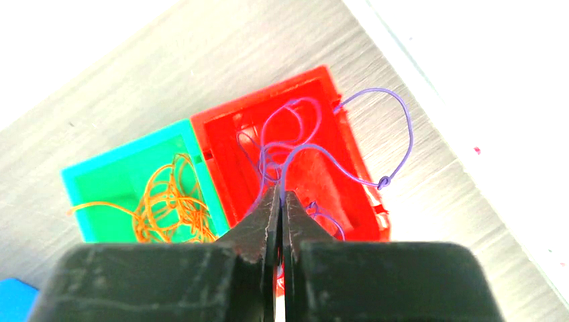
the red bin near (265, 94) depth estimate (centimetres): 24
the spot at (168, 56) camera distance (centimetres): 32
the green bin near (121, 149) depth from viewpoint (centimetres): 24
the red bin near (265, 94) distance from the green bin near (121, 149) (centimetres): 13
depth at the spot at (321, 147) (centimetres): 30
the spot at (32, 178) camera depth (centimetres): 33
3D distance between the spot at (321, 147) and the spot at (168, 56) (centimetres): 20
